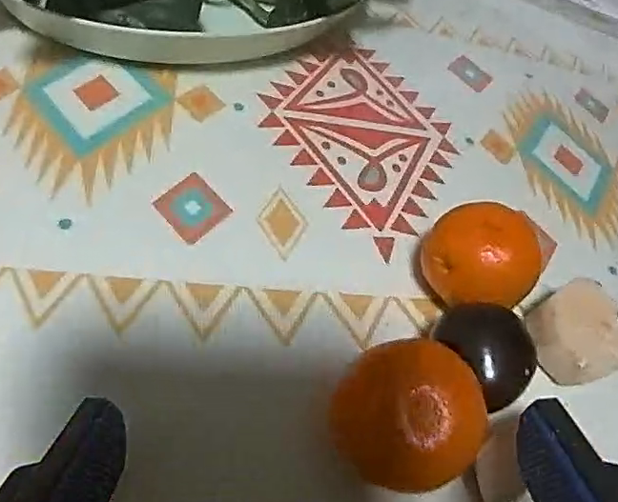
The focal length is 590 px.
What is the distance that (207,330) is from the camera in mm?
144

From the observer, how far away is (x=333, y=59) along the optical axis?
0.719 ft

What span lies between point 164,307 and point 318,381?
43mm

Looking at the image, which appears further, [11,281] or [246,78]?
[246,78]

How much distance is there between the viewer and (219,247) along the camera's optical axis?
0.521 ft

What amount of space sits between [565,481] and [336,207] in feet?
0.360

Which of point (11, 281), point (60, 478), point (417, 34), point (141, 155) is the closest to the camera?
point (60, 478)

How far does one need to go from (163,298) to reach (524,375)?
0.304 feet

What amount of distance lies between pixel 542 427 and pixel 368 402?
0.036m

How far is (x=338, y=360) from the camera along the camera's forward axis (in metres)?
0.148

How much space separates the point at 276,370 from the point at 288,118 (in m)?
0.090

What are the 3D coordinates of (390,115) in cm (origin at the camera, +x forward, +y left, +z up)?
(20.8, -3.0, 4.9)

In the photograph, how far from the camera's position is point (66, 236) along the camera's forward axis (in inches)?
5.83

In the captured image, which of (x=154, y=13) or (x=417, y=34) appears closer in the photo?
(x=154, y=13)

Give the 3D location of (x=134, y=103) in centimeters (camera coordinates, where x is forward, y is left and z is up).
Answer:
(18.1, 5.7, 4.8)

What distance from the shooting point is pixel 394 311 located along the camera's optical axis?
0.161m

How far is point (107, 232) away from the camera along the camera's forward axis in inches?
5.98

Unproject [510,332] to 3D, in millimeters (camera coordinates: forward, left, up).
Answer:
(137, -49, -20)

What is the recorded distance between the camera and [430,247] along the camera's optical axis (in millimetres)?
158

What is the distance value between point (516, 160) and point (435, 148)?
36mm

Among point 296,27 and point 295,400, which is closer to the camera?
point 295,400

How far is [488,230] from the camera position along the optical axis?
15.0 cm

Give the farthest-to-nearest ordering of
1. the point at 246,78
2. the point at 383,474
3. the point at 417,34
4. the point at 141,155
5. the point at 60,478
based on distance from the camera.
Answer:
the point at 417,34 > the point at 246,78 > the point at 141,155 > the point at 383,474 > the point at 60,478
